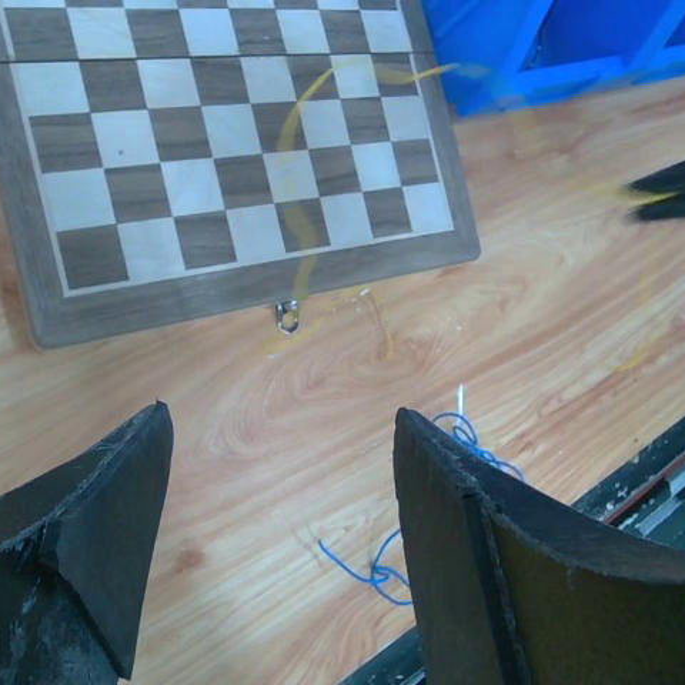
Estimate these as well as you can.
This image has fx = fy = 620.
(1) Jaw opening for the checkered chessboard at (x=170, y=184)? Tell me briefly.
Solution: Edge to edge, the checkered chessboard at (x=170, y=184) spans 4.7 in.
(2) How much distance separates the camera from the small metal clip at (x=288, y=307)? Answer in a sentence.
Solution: From the viewpoint of this photo, the small metal clip at (x=288, y=307) is 14.7 in away.
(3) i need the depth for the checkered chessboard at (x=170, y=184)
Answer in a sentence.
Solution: From the look of it, the checkered chessboard at (x=170, y=184) is 13.2 in from the camera.
